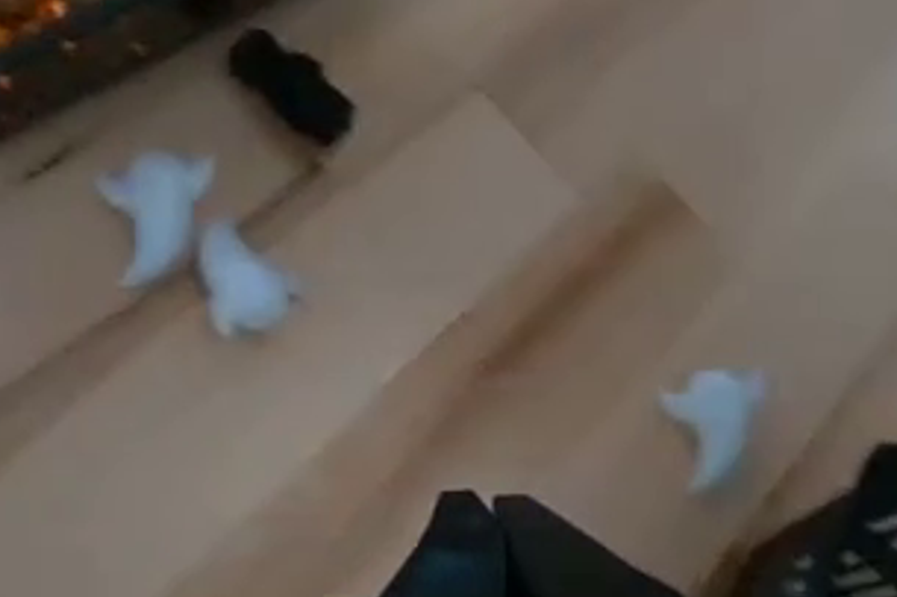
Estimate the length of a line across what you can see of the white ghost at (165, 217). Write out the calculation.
Physical span ≈ 2.7 cm
Endpoints: (150, 155), (178, 266)
Span in the image = √((178 - 150)² + (266 - 155)²) = 114 px
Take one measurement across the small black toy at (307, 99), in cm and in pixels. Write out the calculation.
Physical span ≈ 3.5 cm
Endpoints: (241, 37), (344, 133)
Span in the image = √((344 - 241)² + (133 - 37)²) = 141 px
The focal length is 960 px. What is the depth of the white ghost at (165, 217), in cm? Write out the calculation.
Depth = focal length × physical span / span in the image = 960 × 2.7 / 114 = 22.7 cm
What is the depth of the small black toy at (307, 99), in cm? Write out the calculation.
Depth = focal length × physical span / span in the image = 960 × 3.5 / 141 = 23.8 cm
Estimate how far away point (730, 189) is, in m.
0.28
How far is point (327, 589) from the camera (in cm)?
21.4
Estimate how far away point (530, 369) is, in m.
0.24
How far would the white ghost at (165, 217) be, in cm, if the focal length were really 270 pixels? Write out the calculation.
Depth = focal length × physical span / span in the image = 270 × 2.7 / 114 = 6.4 cm
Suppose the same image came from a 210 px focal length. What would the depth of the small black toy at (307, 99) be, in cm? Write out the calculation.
Depth = focal length × physical span / span in the image = 210 × 3.5 / 141 = 5.2 cm
